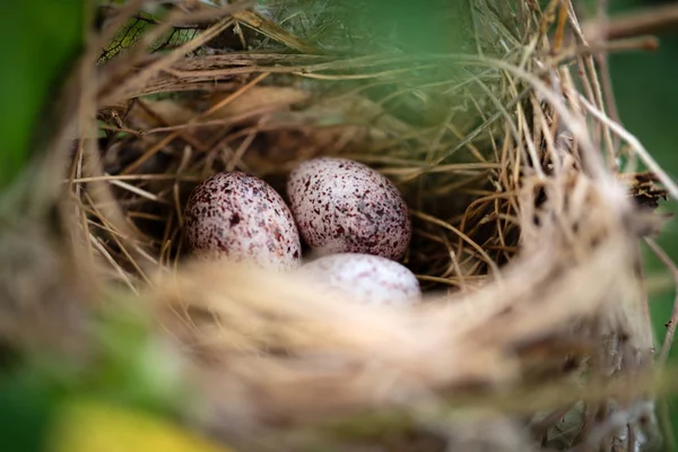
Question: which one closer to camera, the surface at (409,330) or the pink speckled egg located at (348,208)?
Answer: The surface at (409,330)

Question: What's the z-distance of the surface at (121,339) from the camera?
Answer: About 10.6 centimeters

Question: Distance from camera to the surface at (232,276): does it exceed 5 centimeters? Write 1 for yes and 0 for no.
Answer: 1

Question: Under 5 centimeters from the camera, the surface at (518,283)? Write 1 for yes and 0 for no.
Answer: 0

